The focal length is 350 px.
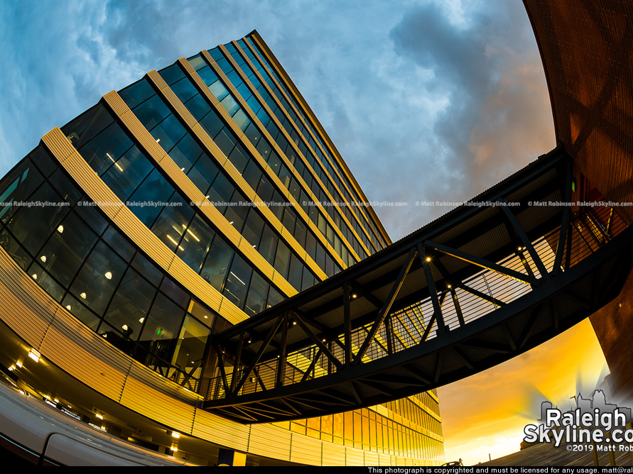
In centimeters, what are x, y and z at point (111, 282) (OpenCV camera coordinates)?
(-784, 173, 1399)

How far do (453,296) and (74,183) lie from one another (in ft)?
50.2

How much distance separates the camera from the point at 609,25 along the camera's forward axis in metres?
8.11

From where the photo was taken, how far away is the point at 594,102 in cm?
965

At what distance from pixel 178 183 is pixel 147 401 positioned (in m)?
10.1

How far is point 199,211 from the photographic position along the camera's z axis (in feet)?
61.3

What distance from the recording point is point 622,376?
12185 mm

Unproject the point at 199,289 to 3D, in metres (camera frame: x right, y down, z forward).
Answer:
(-5.56, 2.53, 17.25)

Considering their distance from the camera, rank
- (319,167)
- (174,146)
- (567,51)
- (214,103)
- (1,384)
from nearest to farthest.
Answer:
(1,384) → (567,51) → (174,146) → (214,103) → (319,167)

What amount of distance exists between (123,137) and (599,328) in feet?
73.9

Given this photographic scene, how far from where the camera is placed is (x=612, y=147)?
912 cm

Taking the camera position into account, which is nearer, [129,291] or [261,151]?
[129,291]

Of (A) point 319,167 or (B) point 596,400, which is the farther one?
(A) point 319,167

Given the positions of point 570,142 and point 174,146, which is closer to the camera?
point 570,142

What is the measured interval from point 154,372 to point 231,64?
24356mm

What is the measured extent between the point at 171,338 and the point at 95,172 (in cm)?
763

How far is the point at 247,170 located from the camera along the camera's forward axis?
78.3ft

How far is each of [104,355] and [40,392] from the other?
215 centimetres

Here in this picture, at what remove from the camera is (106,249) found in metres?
14.1

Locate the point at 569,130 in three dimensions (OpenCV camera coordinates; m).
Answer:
(8.53, -3.58, 11.59)

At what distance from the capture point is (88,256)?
1352 cm

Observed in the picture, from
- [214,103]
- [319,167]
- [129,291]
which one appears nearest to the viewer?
[129,291]

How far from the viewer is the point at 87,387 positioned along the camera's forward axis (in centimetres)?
1177
